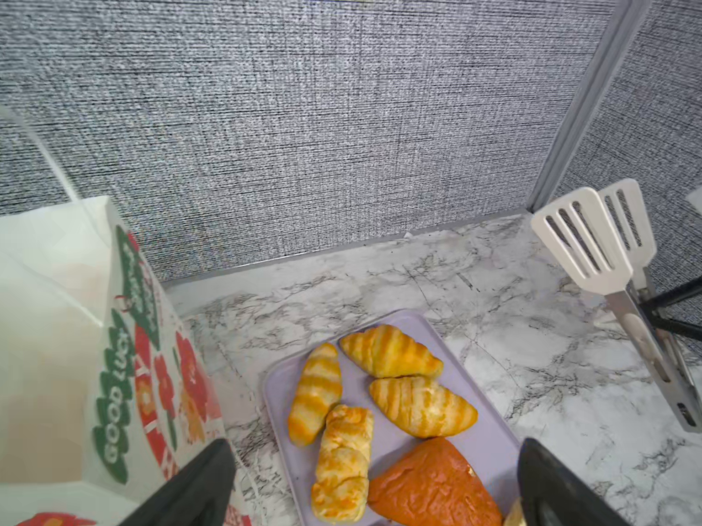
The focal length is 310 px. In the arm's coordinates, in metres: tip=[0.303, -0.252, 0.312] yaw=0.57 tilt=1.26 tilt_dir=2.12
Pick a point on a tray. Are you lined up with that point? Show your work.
Tray: at (386, 428)
Where the gripper would land if lowered vertically: below the picture
Error right in the picture ≈ 0.046 m
Error up in the picture ≈ 0.129 m
Picture right, in the arm's axes = (cos(yaw), sin(yaw)) = (cos(0.57), sin(0.57)) = (0.842, 0.540)
Picture up, in the arm's axes = (-sin(yaw), cos(yaw)) = (-0.540, 0.842)
Move = error right × picture right + error up × picture up = 0.046 × (0.842, 0.540) + 0.129 × (-0.540, 0.842) = (-0.031, 0.133) m
New position = tip + move = (0.303, -0.252) + (-0.031, 0.133) = (0.272, -0.119) m
Distance to move = √((-0.031)² + 0.133²) = 0.137 m
Lined up (within 0.02 m)? 0.137 ≥ 0.02, so no
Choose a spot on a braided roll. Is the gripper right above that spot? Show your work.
Braided roll: at (343, 464)
Where the gripper would land if lowered vertically: below the picture
Error right in the picture ≈ -0.007 m
Error up in the picture ≈ 0.074 m
Picture right, in the arm's axes = (cos(yaw), sin(yaw)) = (cos(0.57), sin(0.57)) = (0.842, 0.540)
Picture up, in the arm's axes = (-sin(yaw), cos(yaw)) = (-0.540, 0.842)
Move = error right × picture right + error up × picture up = -0.007 × (0.842, 0.540) + 0.074 × (-0.540, 0.842) = (-0.046, 0.059) m
New position = tip + move = (0.303, -0.252) + (-0.046, 0.059) = (0.257, -0.193) m
Distance to move = √((-0.046)² + 0.059²) = 0.075 m
Lined up (within 0.02 m)? 0.075 ≥ 0.02, so no
